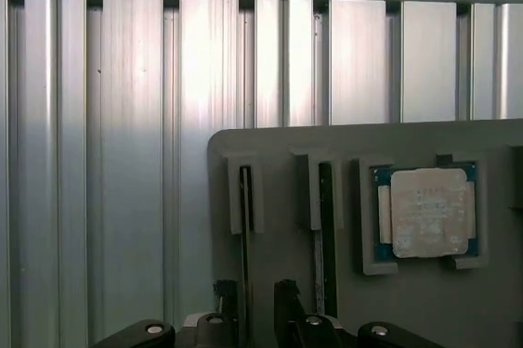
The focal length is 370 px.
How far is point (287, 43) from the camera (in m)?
0.20
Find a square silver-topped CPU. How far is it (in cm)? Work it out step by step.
Position in the image: (428, 197)
Edge pixels: (429, 168), (431, 256)
Size in the image = √((431 − 429)² + (256 − 168)²) = 88 px
Real size ≈ 4.3 cm
Depth = focal length × real size / size in the image = 370 × 4.3 / 88 = 18.1 cm
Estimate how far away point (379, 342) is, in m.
0.10
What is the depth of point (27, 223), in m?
0.19
